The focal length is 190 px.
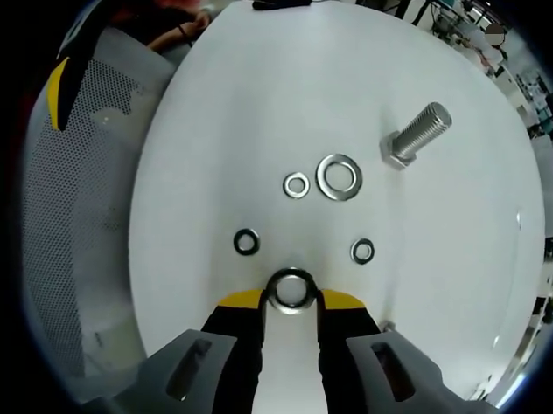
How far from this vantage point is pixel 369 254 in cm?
12.2

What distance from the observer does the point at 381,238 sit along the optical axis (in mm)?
123

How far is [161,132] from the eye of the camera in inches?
6.01

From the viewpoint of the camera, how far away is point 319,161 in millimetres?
135

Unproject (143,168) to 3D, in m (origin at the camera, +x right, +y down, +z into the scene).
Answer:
(-0.133, -0.039, 0.148)

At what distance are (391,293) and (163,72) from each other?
349 millimetres

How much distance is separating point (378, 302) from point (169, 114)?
0.263m

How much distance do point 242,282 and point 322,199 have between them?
0.084 meters

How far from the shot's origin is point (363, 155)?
0.438 ft

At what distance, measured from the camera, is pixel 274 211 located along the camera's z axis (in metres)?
0.132

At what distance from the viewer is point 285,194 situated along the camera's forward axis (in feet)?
0.437

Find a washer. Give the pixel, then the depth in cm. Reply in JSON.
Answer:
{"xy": [290, 289], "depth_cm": 12.3}

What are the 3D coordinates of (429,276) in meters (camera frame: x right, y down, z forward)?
(0.134, 0.061, 0.114)

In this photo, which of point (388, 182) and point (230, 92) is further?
point (230, 92)

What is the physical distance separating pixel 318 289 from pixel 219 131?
15.0cm

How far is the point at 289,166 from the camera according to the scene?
13.6 centimetres

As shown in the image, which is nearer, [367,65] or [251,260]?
[251,260]
